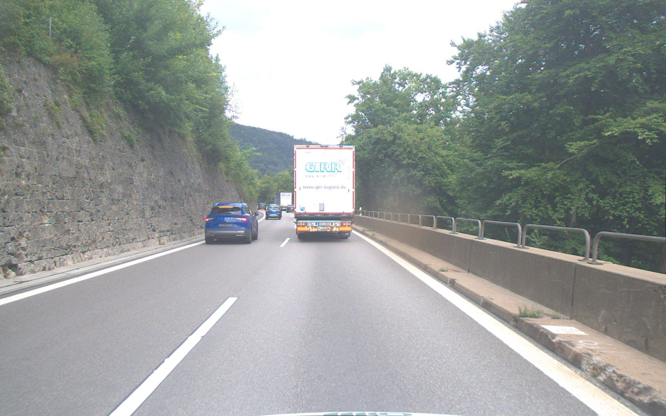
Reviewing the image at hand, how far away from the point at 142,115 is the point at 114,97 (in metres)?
3.44

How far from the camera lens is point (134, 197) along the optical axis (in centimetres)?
1924

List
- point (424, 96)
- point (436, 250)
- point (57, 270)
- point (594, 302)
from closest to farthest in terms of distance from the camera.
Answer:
point (594, 302), point (57, 270), point (436, 250), point (424, 96)

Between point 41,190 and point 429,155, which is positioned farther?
point 429,155

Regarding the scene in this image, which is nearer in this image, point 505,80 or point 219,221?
point 219,221

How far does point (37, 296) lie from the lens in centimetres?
938

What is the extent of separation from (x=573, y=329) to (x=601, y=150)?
898 inches

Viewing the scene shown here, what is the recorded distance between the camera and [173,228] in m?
23.1

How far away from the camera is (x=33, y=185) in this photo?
1253 cm

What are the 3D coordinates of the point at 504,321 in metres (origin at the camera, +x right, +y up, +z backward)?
(2.23, -1.50, -7.51)

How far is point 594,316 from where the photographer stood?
6.69m

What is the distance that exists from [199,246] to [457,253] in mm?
11097

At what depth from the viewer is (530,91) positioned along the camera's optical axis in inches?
1185

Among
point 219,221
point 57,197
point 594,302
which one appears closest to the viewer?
point 594,302

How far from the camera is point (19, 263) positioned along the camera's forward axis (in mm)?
11179

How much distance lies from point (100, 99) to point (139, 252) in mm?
4765

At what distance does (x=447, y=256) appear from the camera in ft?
47.6

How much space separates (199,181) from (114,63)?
15.0 meters

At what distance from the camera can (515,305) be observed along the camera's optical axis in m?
7.82

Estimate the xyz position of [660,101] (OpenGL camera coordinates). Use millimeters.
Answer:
(14443, 4427, -25086)

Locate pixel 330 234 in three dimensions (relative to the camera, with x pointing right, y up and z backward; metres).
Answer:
(-0.36, -1.24, -24.65)

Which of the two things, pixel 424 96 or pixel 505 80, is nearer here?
pixel 505 80

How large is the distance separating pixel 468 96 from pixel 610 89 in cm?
943
